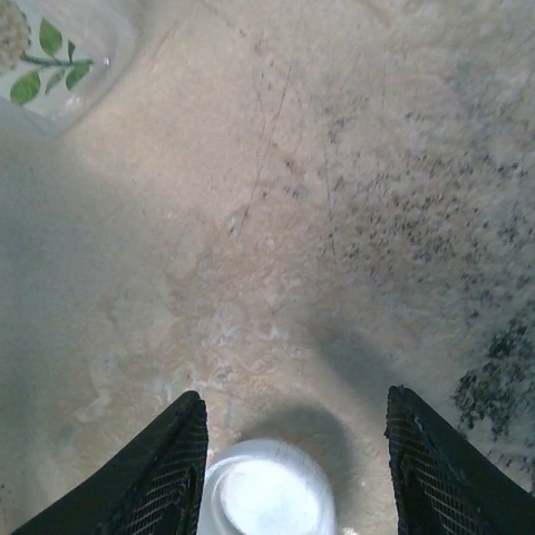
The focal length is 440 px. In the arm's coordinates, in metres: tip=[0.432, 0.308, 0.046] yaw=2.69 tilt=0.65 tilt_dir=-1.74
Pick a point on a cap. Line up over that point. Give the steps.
Cap: pixel (269, 496)
Spot straight below the gripper: (323, 390)
Offset right in the picture ≈ -0.016 m
Offset up in the picture ≈ -0.031 m
Picture right, in the arm's axes = (cos(yaw), sin(yaw)) = (cos(2.69), sin(2.69)) = (-0.900, 0.436)
Picture up, in the arm's axes = (-sin(yaw), cos(yaw)) = (-0.436, -0.900)
Move = offset right × picture right + offset up × picture up = -0.016 × (-0.900, 0.436) + (-0.031) × (-0.436, -0.900) = (0.028, 0.021) m
Goal = tip + move = (0.432, 0.308) + (0.028, 0.021) = (0.460, 0.329) m
Length of the move = √(0.028² + 0.021²) = 0.035 m
Already lined up (within 0.02 m)? 0.035 ≥ 0.02, so no
